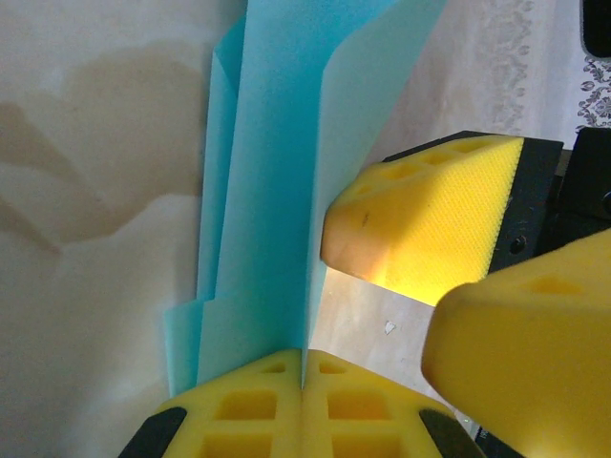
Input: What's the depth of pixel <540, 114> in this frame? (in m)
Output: 0.478m
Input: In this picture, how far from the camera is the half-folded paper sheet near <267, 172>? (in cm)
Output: 8.0cm
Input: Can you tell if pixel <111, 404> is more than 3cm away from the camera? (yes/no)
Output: yes
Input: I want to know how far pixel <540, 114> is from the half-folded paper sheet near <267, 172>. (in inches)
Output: 20.7in
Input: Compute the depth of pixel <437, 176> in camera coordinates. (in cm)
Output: 9.7cm
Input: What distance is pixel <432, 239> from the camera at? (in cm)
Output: 10.3cm
